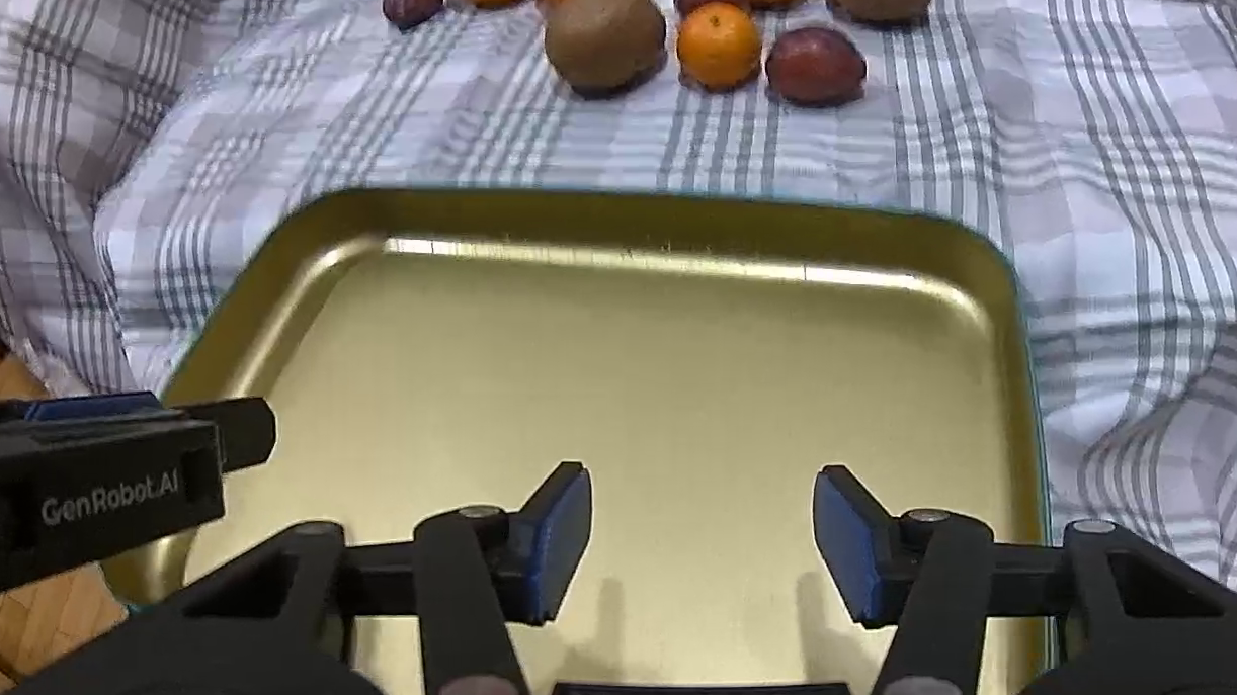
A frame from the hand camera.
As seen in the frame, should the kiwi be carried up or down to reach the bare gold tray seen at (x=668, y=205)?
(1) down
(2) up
1
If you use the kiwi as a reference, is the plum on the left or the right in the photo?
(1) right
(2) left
1
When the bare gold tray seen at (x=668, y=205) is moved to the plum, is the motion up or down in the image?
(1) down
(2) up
2
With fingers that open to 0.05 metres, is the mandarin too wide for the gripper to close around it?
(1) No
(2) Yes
1
